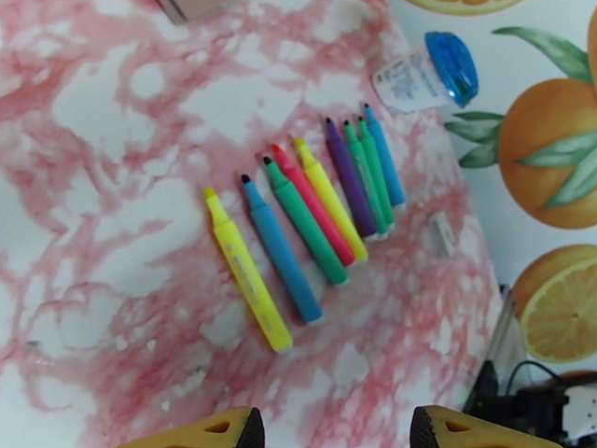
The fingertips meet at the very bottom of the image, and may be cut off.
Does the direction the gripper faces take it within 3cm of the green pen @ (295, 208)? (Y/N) N
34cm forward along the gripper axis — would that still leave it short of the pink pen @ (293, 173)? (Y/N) N
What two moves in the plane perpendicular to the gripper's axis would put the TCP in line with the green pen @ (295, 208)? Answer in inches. left: 1.4in, then down: 1.6in
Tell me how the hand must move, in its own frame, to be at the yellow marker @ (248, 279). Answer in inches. left: 2.4in, then down: 2.5in, then forward: 6.1in
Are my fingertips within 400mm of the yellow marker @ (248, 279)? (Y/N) Y
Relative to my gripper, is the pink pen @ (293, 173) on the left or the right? left
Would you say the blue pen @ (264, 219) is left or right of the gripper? left
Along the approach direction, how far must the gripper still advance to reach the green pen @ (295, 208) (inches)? approximately 8.7in
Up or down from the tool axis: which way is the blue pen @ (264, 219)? down
